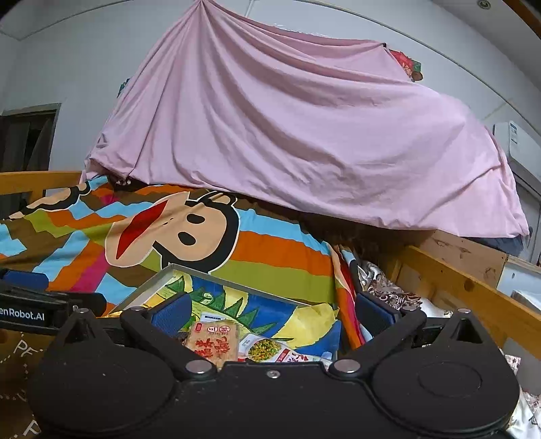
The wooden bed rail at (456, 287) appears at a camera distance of 17 inches.
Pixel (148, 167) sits 31 inches from the camera.
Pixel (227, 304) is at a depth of 19 inches.
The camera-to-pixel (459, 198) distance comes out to 22 inches.
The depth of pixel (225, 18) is 30 inches.
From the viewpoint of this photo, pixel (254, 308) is 19 inches away.
